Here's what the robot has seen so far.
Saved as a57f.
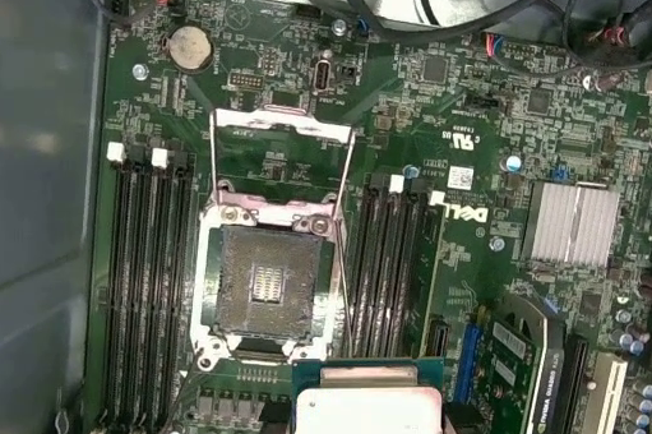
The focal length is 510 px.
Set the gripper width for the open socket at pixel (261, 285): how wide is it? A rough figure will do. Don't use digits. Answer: seventy-four millimetres
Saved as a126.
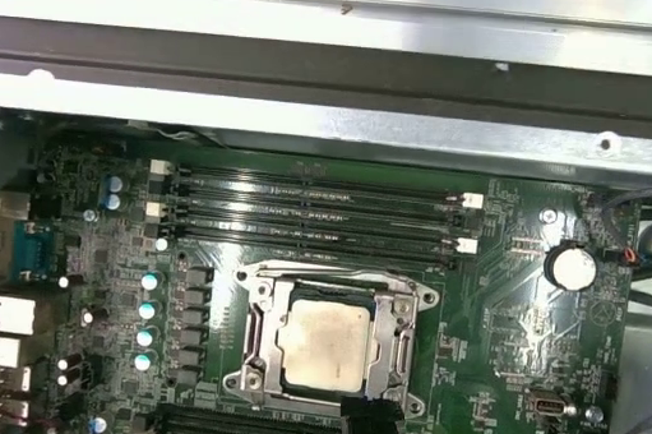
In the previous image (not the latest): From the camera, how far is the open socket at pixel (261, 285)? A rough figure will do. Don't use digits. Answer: two hundred sixty-seven millimetres
